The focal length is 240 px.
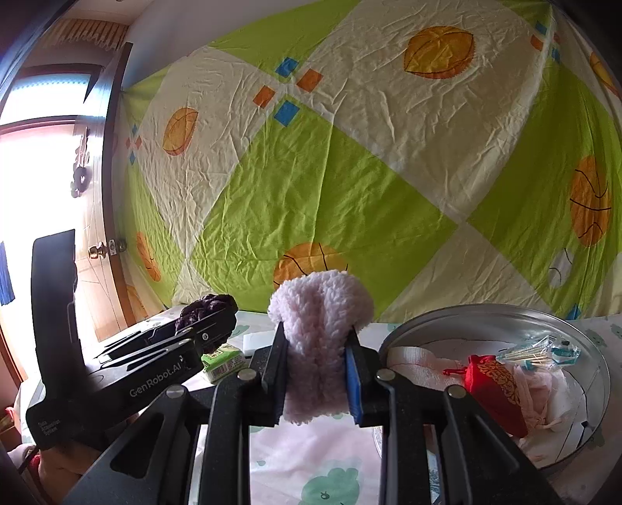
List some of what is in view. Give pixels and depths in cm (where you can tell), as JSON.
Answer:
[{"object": "red pouch", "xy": [495, 388], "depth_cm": 12.8}, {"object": "round metal tin", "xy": [583, 345]}]

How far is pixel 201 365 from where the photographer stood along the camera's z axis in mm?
115

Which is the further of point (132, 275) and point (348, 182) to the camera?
point (132, 275)

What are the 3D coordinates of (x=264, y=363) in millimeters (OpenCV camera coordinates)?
(-19, 37, 87)

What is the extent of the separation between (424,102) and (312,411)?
388mm

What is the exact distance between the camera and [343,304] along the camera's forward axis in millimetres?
112

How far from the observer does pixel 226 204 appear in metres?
0.433

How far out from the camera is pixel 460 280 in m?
0.341

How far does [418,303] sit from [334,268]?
6.23 inches

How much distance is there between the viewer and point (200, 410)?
0.062 metres

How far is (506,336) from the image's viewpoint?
255 mm

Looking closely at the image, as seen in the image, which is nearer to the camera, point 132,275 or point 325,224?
point 325,224

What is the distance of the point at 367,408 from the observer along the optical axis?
0.213 feet

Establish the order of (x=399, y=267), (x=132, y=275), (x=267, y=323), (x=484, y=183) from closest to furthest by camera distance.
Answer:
(x=484, y=183), (x=399, y=267), (x=267, y=323), (x=132, y=275)

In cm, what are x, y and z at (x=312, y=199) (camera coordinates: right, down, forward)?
(-0.2, -10.7, 36.6)

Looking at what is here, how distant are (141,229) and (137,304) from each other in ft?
1.144

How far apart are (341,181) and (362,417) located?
331 mm

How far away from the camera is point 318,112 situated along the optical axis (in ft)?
1.058
